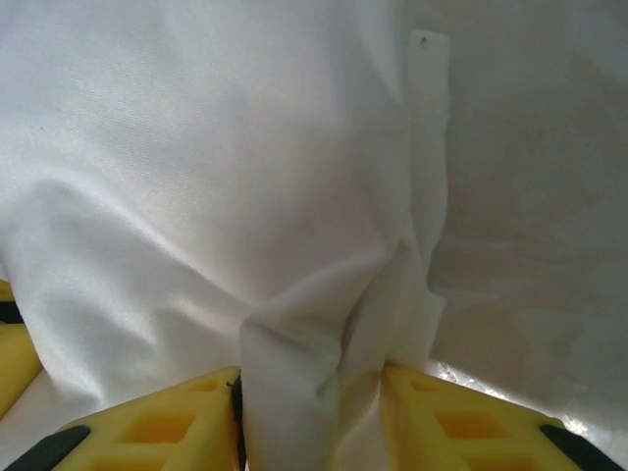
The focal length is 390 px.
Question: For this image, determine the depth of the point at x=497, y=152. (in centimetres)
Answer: 8.4 centimetres

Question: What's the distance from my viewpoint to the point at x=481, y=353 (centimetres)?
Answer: 9.5 centimetres

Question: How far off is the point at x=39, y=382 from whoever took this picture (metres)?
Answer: 0.133 metres

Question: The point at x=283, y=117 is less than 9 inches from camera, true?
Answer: Yes

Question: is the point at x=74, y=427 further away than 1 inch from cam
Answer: Yes

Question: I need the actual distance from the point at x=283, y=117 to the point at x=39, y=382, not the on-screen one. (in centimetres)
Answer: 12.5 centimetres

